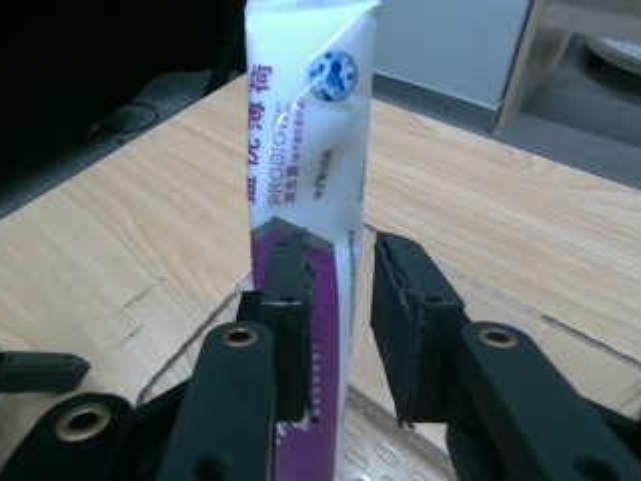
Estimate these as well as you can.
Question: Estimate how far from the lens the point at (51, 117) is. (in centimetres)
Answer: 129.6 centimetres

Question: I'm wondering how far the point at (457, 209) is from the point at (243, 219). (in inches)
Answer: 6.1 inches

